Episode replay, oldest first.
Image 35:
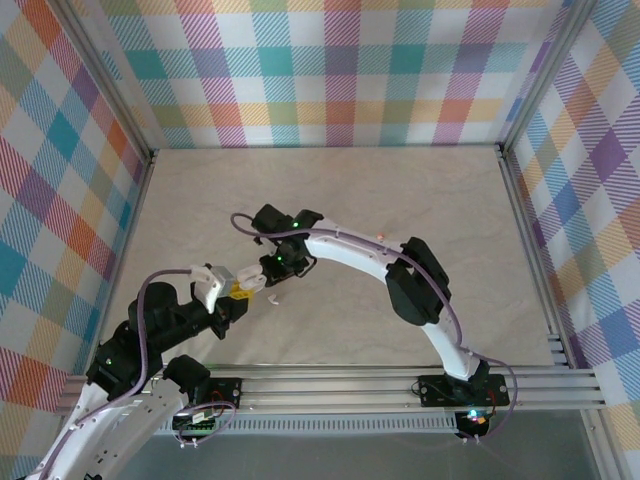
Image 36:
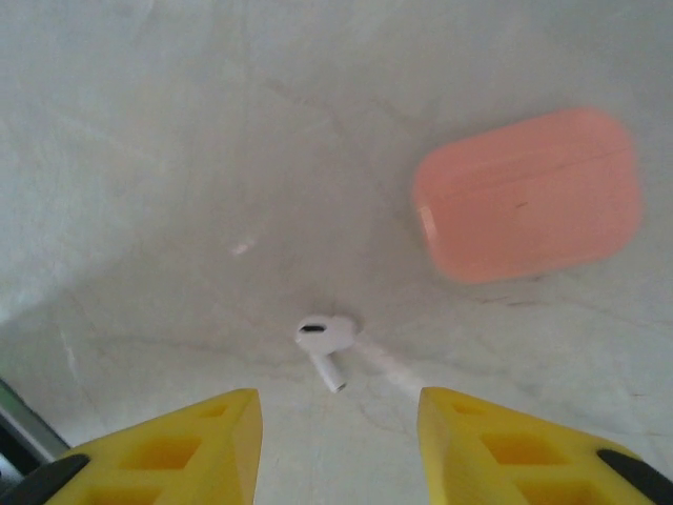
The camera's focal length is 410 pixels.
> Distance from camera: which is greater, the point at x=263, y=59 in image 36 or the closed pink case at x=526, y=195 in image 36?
The point at x=263, y=59 in image 36.
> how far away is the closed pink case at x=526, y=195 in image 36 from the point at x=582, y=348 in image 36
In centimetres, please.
6.1 centimetres.
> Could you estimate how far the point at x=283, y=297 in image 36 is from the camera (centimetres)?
17.0 centimetres.
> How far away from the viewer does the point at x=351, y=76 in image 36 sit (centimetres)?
14.2 centimetres.
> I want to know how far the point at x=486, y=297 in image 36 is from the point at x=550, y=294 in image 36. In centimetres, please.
2.0 centimetres.
